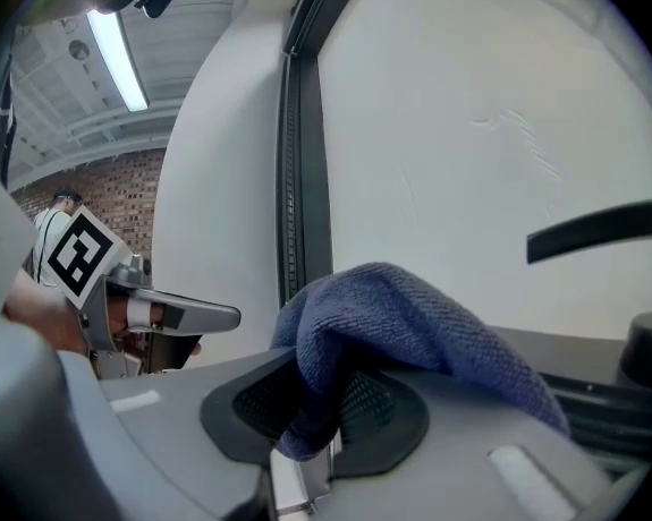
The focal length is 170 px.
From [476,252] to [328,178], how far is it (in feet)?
0.957

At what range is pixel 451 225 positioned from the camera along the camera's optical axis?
5.73 inches

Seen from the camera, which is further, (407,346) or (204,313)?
(204,313)

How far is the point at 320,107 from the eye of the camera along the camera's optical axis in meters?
0.347

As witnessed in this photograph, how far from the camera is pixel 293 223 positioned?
302 mm

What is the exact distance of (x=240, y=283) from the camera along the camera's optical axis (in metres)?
0.337

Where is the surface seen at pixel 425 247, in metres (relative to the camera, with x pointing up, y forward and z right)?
(0.015, 0.174, 0.109)

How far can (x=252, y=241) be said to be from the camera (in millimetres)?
353

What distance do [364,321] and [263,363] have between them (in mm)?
56

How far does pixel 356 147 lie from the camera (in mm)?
256

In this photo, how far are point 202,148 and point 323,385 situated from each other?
0.503 meters

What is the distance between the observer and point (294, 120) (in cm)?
31.7

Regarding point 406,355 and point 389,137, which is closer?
point 406,355

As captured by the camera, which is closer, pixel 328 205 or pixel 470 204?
pixel 470 204

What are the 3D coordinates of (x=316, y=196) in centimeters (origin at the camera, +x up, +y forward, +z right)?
(12.5, 32.4, -1.7)

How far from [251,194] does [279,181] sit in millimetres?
74

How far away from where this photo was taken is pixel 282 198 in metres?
0.319
